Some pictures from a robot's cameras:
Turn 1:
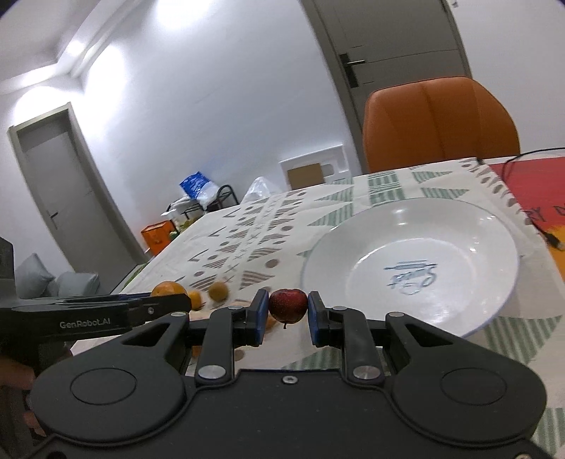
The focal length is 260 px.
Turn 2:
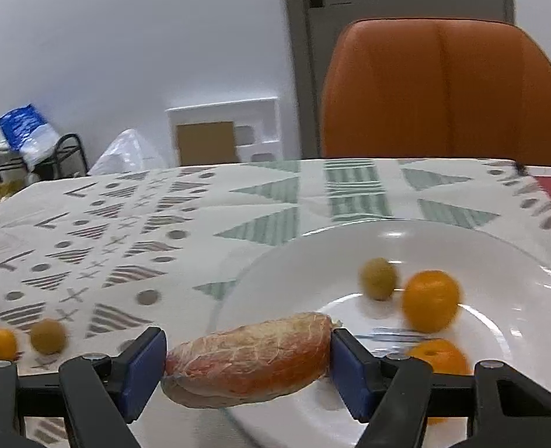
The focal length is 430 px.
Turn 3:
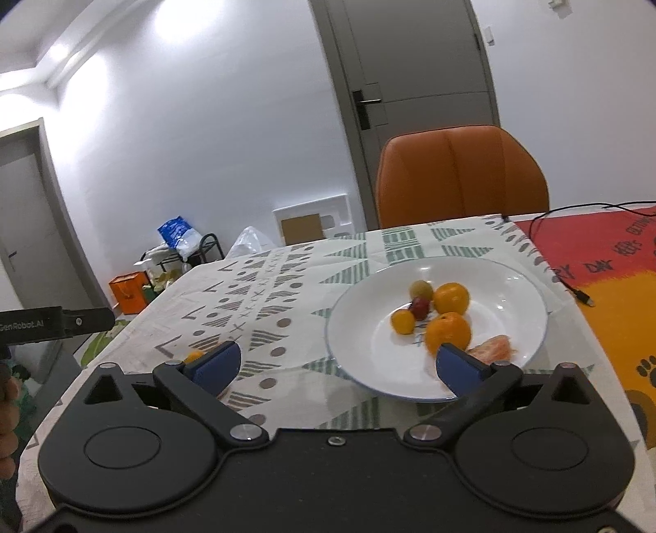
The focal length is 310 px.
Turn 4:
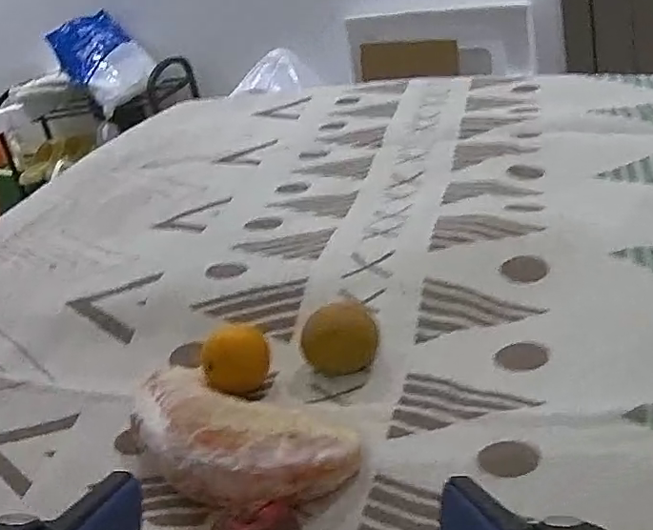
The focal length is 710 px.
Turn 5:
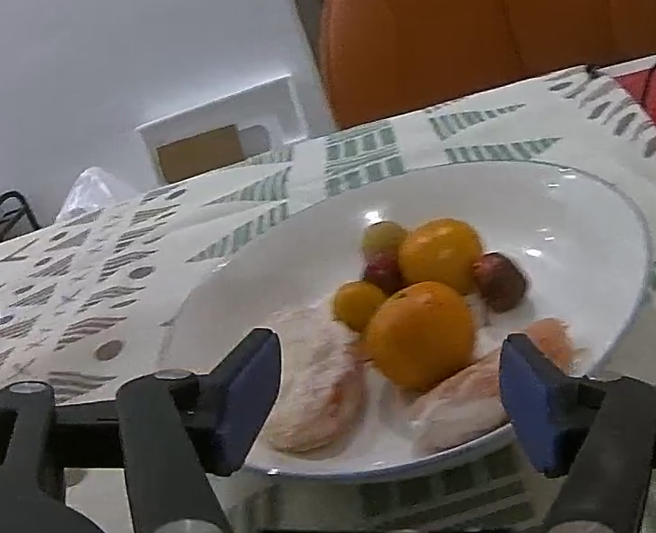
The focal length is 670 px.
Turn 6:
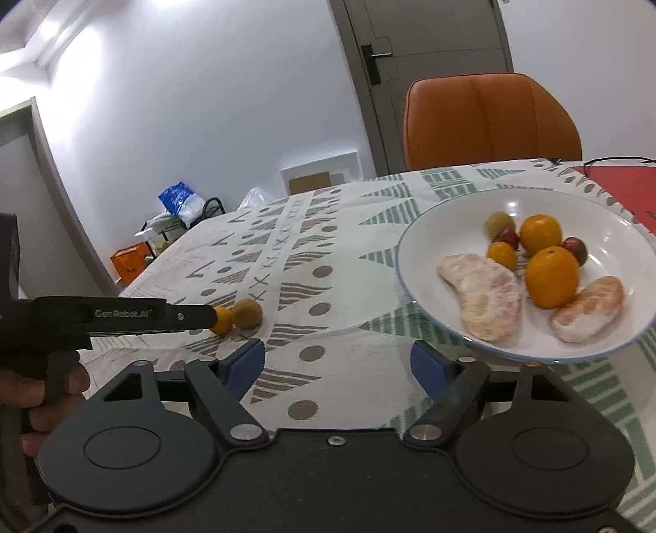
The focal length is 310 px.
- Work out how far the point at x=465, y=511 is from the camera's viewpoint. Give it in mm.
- 34 millimetres.
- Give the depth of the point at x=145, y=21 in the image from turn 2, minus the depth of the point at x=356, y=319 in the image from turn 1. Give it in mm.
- 1466 millimetres.
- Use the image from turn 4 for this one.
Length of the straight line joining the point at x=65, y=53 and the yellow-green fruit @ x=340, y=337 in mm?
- 1773 millimetres.
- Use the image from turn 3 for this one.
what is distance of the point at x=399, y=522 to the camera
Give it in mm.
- 34 millimetres.
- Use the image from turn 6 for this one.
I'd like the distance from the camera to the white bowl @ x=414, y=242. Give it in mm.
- 228 millimetres.
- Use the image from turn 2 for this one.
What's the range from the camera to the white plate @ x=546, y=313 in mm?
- 210 millimetres.
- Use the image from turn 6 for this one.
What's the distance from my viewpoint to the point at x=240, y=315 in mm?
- 242 millimetres.
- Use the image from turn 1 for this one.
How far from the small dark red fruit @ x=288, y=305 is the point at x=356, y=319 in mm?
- 41 millimetres.
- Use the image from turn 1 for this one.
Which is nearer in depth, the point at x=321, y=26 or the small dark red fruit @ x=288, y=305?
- The small dark red fruit @ x=288, y=305.
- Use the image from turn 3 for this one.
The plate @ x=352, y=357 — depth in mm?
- 256 millimetres.
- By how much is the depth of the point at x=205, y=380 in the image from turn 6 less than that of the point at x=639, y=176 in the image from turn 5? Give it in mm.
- 240 millimetres.
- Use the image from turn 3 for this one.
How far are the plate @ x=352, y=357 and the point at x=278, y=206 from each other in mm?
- 1664 millimetres.
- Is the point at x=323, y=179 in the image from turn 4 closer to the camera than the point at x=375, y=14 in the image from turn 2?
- Yes.
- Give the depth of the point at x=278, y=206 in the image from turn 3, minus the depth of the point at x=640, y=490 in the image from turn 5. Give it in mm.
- 1747 millimetres.
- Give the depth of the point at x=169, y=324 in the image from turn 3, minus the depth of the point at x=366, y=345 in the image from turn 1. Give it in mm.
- 362 millimetres.
